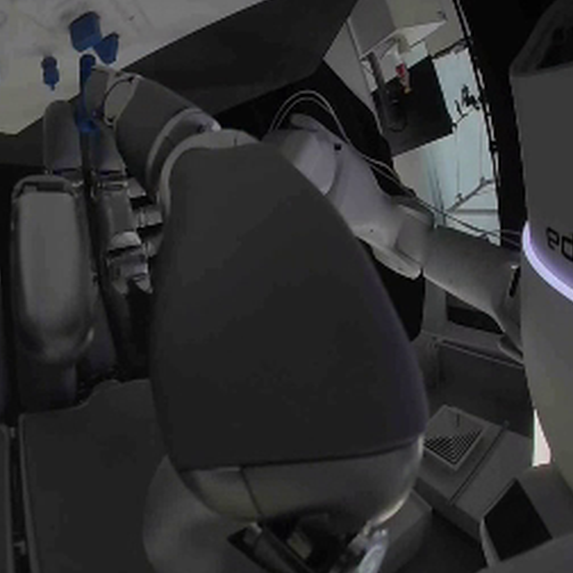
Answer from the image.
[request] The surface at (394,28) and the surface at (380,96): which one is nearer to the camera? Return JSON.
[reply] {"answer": "surface at (394,28)"}
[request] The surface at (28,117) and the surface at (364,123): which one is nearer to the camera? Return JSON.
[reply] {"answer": "surface at (28,117)"}
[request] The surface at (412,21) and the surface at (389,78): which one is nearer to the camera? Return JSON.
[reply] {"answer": "surface at (412,21)"}
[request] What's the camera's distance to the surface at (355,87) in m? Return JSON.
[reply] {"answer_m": 1.52}
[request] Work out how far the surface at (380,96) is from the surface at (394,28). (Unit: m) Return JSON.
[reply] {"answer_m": 0.36}
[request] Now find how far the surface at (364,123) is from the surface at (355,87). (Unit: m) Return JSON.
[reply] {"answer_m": 0.16}
